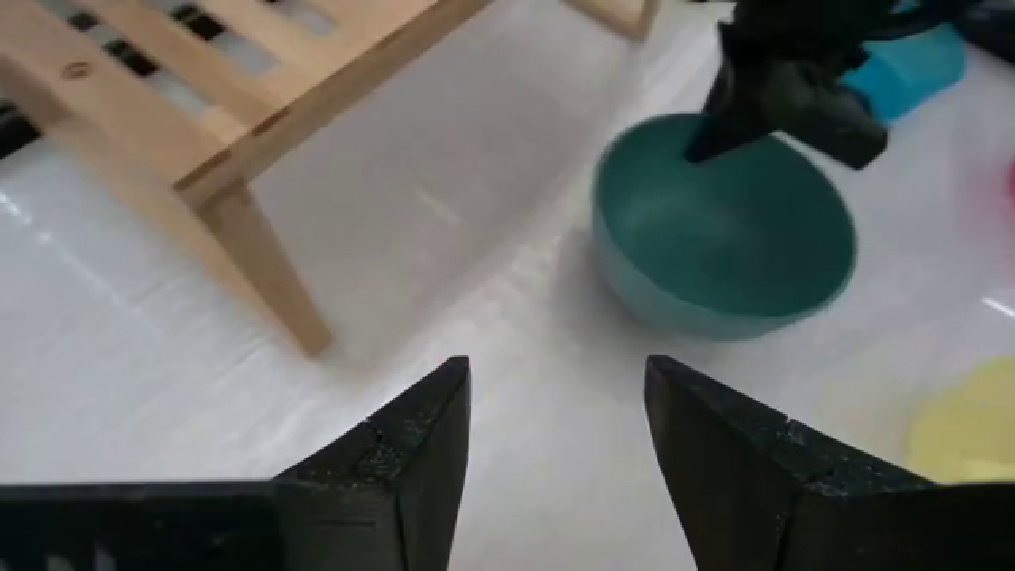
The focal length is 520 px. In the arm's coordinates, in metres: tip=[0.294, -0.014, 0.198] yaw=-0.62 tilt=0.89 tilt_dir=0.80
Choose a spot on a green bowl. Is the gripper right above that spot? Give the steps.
Green bowl: pixel (723, 232)
Going straight down, the gripper lands at: (462, 510)
Error right in the image ≈ 0.160 m
Error up in the image ≈ 0.168 m
Image right, in the arm's axes = (cos(yaw), sin(yaw)) = (cos(-0.62), sin(-0.62)) = (0.814, -0.581)
Image up, in the arm's axes = (-sin(yaw), cos(yaw)) = (0.581, 0.814)
Move = error right * image right + error up * image up = 0.160 * (0.814, -0.581) + 0.168 * (0.581, 0.814) = (0.228, 0.044) m
Goal = tip + move = (0.294, -0.014) + (0.228, 0.044) = (0.522, 0.030) m
Length of the move = sqrt(0.228^2 + 0.044^2) = 0.232 m
Lined up (within 0.02 m)? 0.232 >= 0.02, so no
